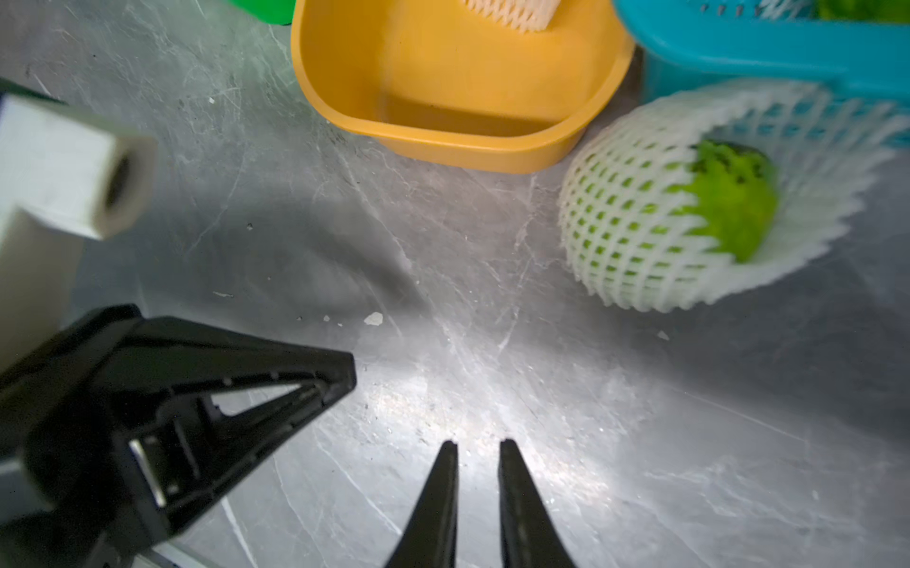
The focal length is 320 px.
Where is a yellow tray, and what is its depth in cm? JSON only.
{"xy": [469, 93], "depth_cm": 20.5}
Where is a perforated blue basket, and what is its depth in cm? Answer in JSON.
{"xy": [706, 42], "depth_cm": 9.7}
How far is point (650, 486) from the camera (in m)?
0.18
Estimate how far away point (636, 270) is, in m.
0.13
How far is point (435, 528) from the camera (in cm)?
6.3
